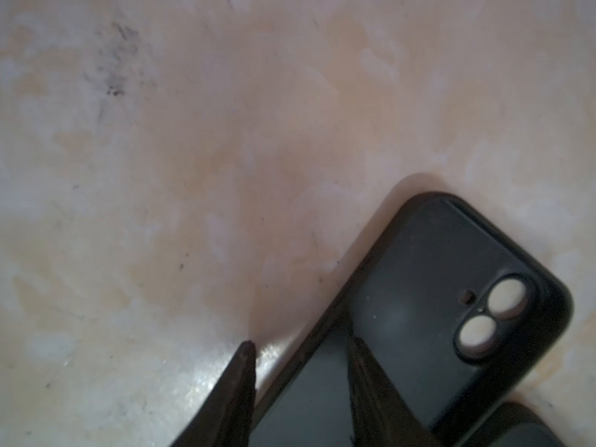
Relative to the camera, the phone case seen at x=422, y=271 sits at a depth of 9.3 cm.
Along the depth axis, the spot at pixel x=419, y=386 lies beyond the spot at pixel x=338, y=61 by 2.4 cm.
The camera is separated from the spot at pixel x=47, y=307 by 9.4 cm.
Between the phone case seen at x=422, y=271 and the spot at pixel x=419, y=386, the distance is 4.9 cm.
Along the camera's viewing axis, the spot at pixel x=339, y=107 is 8.5 cm out.
